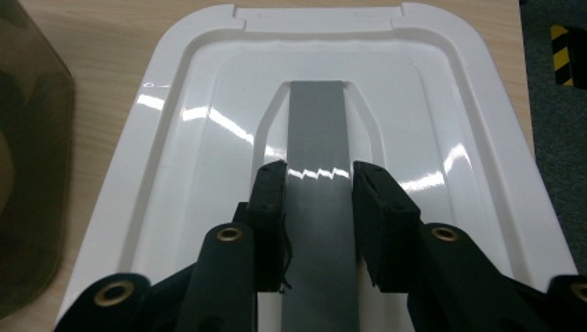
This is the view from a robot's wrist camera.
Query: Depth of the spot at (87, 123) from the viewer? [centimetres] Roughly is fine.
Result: 22 centimetres.
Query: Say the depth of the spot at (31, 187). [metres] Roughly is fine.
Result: 0.16 metres.
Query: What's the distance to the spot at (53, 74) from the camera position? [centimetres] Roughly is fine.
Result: 21 centimetres.
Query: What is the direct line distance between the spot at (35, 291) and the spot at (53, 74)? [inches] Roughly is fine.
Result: 6 inches.
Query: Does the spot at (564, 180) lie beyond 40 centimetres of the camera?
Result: Yes.
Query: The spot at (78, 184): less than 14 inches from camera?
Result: Yes.
